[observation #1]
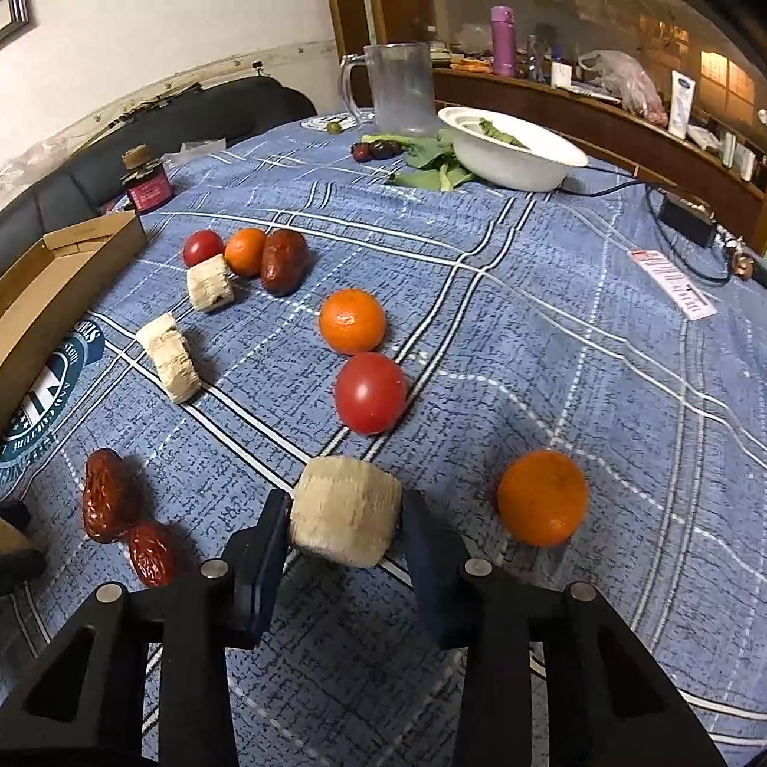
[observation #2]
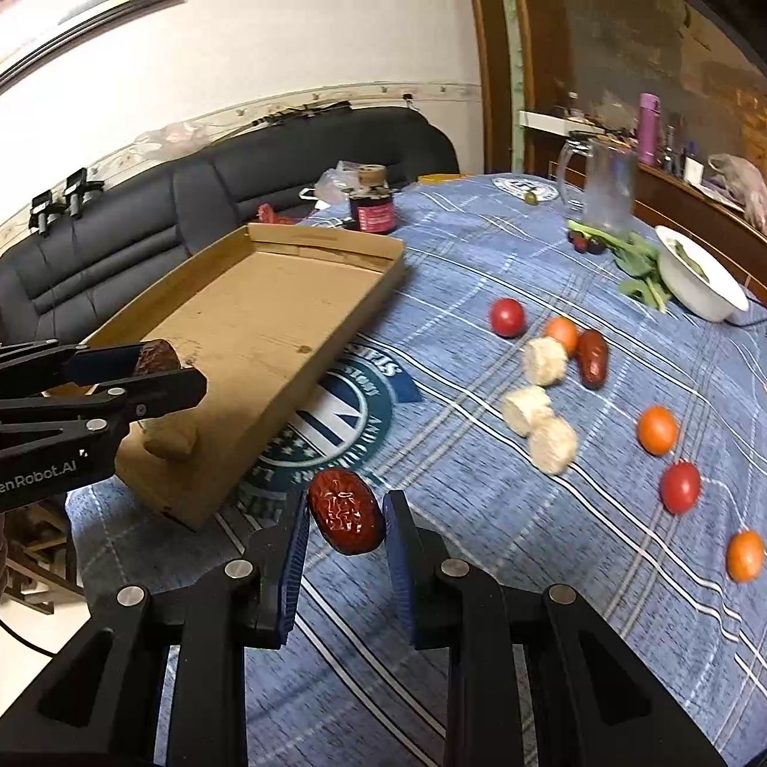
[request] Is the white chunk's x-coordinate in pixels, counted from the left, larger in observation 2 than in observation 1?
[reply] yes
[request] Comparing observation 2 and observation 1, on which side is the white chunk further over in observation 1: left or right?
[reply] left
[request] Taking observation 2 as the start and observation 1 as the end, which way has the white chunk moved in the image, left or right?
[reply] left
